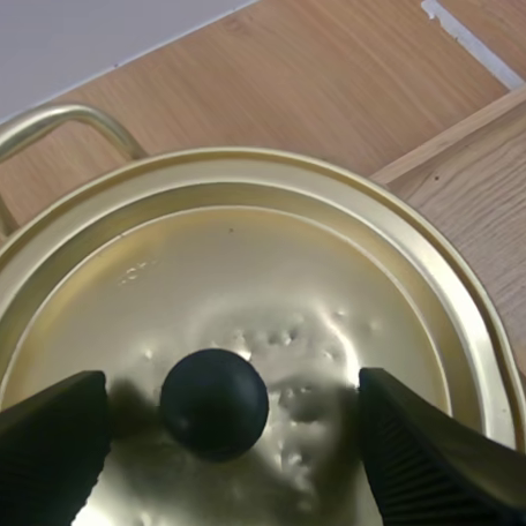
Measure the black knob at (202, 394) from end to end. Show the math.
Physical size ≈ 2.6 cm
Opposite edges: (170, 371), (259, 435)
Size in pixels = √((259 − 170)² + (435 − 371)²) = 110 px
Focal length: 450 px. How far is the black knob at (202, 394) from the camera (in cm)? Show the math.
Depth = focal length × physical size ÷ size in pixels = 450 × 2.6 ÷ 110 = 10.6 cm
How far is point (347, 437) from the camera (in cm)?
12.4
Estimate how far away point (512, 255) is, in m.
0.214
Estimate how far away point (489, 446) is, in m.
0.072
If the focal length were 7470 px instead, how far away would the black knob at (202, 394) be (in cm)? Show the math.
Depth = focal length × physical size ÷ size in pixels = 7470 × 2.6 ÷ 110 = 176.6 cm
